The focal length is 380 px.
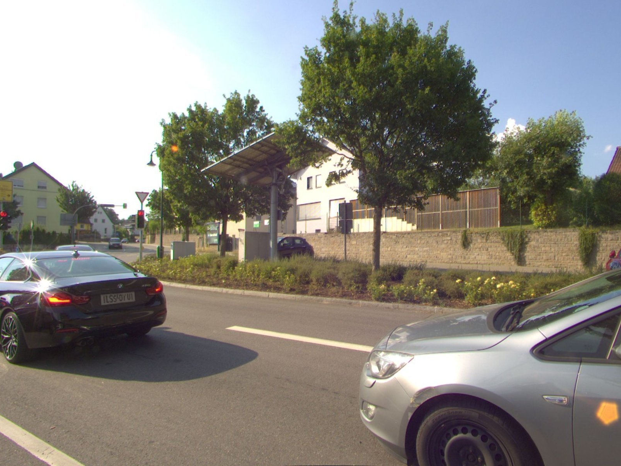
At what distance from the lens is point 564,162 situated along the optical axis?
61.9 ft

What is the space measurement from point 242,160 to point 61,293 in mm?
10233

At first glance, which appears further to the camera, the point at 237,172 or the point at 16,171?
the point at 16,171

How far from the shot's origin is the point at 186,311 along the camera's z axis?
865cm

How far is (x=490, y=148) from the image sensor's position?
377 inches

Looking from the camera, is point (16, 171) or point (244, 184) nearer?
point (244, 184)

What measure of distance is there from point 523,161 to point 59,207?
6751cm

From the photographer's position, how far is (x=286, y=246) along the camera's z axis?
21.4 m

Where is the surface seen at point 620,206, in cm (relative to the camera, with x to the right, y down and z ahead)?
(1522, -128, 1800)

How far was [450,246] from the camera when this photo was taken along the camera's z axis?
23.8m

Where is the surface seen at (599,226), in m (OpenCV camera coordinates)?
(15.00, -0.33, 19.12)

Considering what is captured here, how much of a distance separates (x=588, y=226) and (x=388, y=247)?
40.7 feet

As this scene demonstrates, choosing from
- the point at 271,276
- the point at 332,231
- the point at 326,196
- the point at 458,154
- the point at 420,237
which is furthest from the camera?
the point at 326,196

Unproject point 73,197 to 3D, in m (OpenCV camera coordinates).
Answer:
(-33.17, -4.72, 55.18)

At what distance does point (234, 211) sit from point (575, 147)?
1875 centimetres

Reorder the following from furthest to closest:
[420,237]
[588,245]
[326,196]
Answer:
[326,196]
[420,237]
[588,245]

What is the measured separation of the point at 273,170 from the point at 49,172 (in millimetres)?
62190

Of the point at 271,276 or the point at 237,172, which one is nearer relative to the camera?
the point at 271,276

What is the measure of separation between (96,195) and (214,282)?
177 ft

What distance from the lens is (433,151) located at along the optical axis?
9349mm

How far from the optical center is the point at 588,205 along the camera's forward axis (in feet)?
62.1

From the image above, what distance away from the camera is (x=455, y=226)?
25990 millimetres

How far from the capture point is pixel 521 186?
19.2 m
